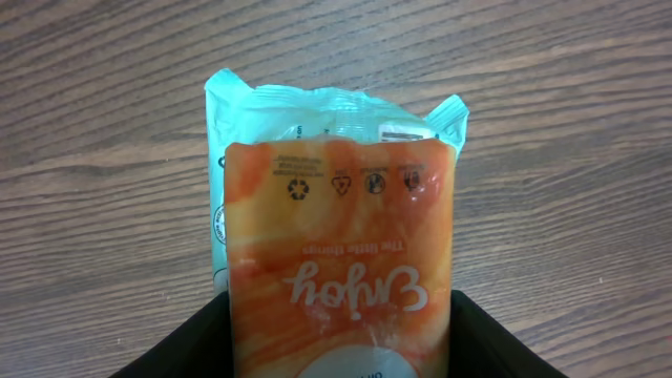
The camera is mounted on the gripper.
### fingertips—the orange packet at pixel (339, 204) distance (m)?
0.037

